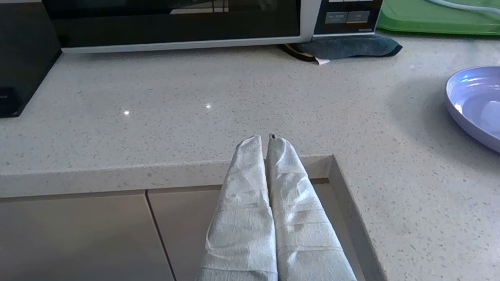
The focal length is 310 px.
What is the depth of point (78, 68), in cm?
49.6
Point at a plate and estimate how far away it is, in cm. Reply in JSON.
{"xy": [494, 94], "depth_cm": 43.0}
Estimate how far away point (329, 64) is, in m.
0.496
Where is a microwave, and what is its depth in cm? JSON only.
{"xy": [108, 20], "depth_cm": 44.8}
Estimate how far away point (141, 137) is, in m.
0.378
